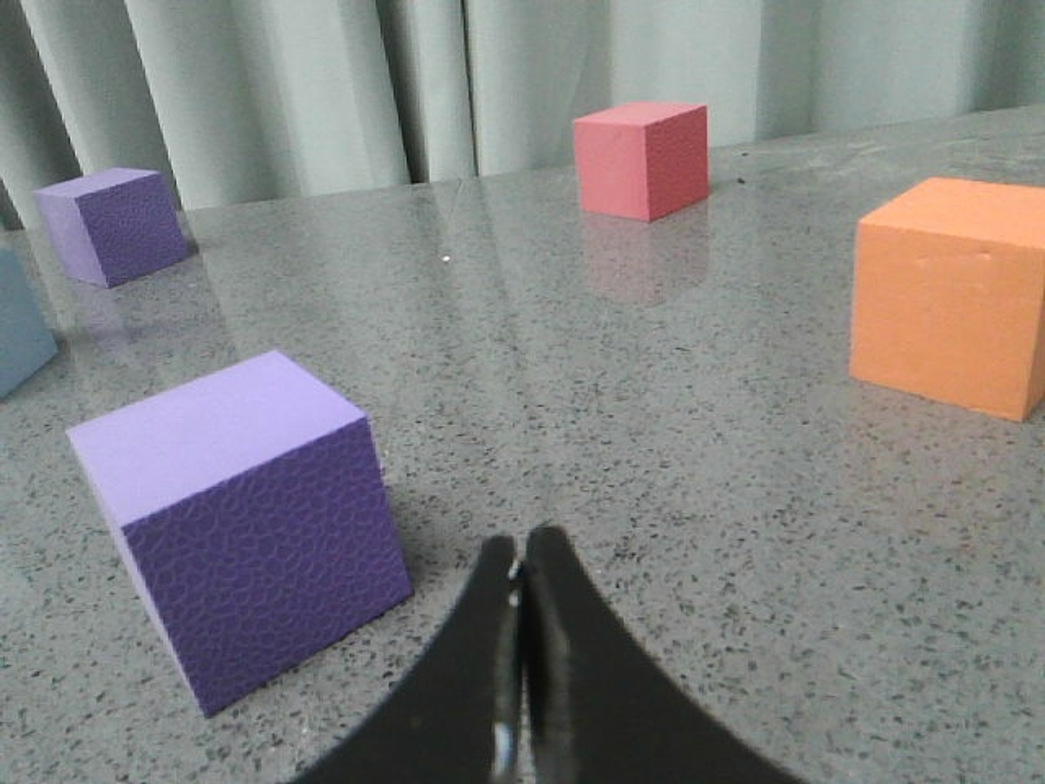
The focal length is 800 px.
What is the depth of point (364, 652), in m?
0.215
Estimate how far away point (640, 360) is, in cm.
34.4
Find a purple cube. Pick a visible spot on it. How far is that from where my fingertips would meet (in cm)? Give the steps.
Where the fingertips would meet: pixel (538, 594), depth ≈ 11.7 cm
Purple cube: pixel (247, 515), depth ≈ 19.1 cm
Forward = object depth - fingertip depth = 19.1 - 11.7 = 7.4 cm
Right of the fingertips ≈ -6.7 cm
Down from the fingertips ≈ 0.2 cm
Straight-line distance = √(forward² + right² + down²) = √(7.4² + (-6.7)² + 0.2²) = 10.0 cm
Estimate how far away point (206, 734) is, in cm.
19.8
